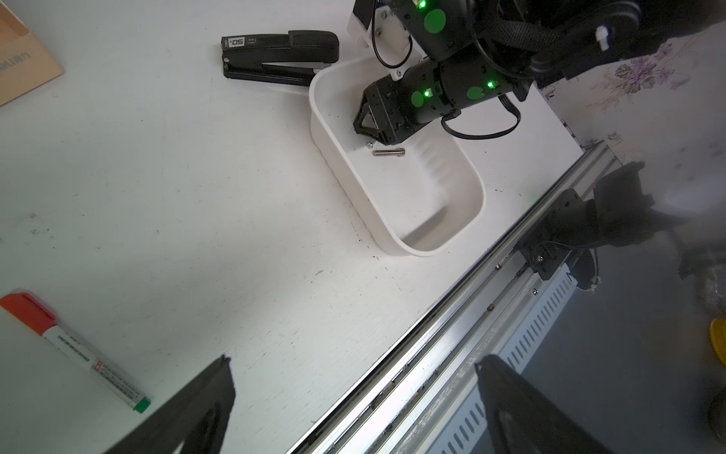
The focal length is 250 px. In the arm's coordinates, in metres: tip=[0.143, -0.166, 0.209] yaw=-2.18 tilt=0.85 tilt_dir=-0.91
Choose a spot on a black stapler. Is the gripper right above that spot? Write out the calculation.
Black stapler: pixel (278, 54)
Going straight down, the gripper lands at: (299, 334)
Gap right in the image ≈ -0.054 m
Gap up in the image ≈ 0.312 m
Image right, in the arm's axes = (cos(yaw), sin(yaw)) = (cos(-2.18), sin(-2.18)) = (-0.572, -0.820)
Image up, in the arm's axes = (-sin(yaw), cos(yaw)) = (0.820, -0.572)
Move = gap right * image right + gap up * image up = -0.054 * (-0.572, -0.820) + 0.312 * (0.820, -0.572) = (0.287, -0.134) m
New position = tip + move = (0.143, -0.166) + (0.287, -0.134) = (0.430, -0.300) m
Length of the move = sqrt(0.287^2 + (-0.134)^2) = 0.317 m
Lined up (within 0.02 m)? 0.317 >= 0.02, so no
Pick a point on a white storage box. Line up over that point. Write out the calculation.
White storage box: pixel (396, 245)
Going straight down, the gripper lands at: (299, 334)
Gap right in the image ≈ 0.095 m
Gap up in the image ≈ 0.089 m
Image right, in the arm's axes = (cos(yaw), sin(yaw)) = (cos(-2.18), sin(-2.18)) = (-0.572, -0.820)
Image up, in the arm's axes = (-sin(yaw), cos(yaw)) = (0.820, -0.572)
Move = gap right * image right + gap up * image up = 0.095 * (-0.572, -0.820) + 0.089 * (0.820, -0.572) = (0.019, -0.129) m
New position = tip + move = (0.143, -0.166) + (0.019, -0.129) = (0.162, -0.295) m
Length of the move = sqrt(0.019^2 + (-0.129)^2) = 0.130 m
Already lined up (within 0.02 m)? 0.130 >= 0.02, so no
